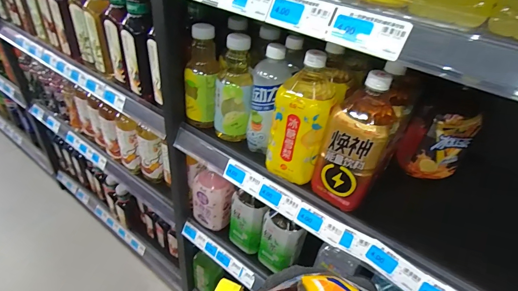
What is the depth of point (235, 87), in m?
0.534
